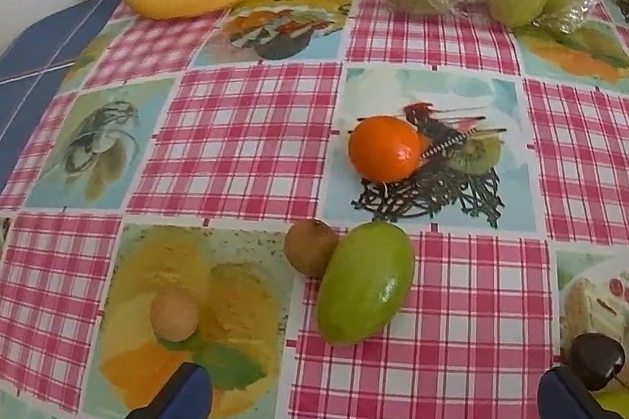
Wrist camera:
### For someone facing the lens head-on, which arm, right or left, could reach the dark plum without crossing their body?
Options: left | right
left

### If we want the green mango and the small tan fruit at (175, 315) less likely to touch, which way should the green mango be nudged sideways in the picture, left or right?
Options: right | left
right

### Pushing the dark plum away from the kiwi: left or right, camera view?
Options: left | right
right

### Between the mandarin at (386, 146) and the small tan fruit at (175, 315), which has the smaller pixel column number, counting from the image's left edge: the small tan fruit at (175, 315) or the mandarin at (386, 146)?
Options: the small tan fruit | the mandarin
the small tan fruit

